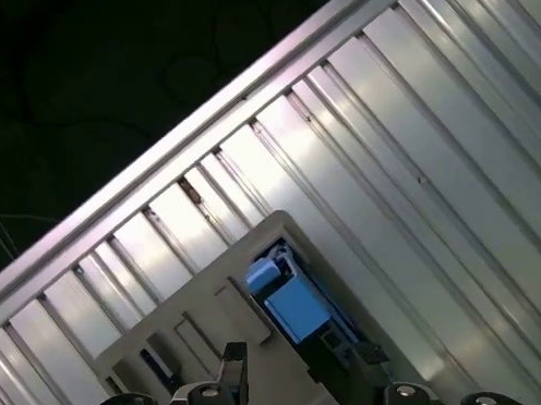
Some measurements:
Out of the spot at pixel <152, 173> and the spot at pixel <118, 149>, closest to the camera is the spot at pixel <152, 173>.
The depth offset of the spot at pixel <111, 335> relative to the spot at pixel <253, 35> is -0.82m.
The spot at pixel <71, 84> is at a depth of 1.22m.
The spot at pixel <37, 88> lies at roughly 1.23m from the camera.
